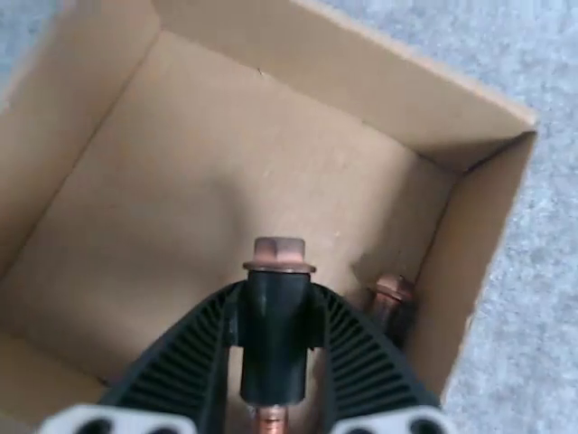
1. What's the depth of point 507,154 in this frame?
6.0 inches
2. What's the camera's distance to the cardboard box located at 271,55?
6.6 inches
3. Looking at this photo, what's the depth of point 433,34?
7.9 inches
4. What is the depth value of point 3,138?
4.8 inches
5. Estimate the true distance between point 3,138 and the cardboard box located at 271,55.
3.9 inches
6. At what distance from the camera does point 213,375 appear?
3.4 inches
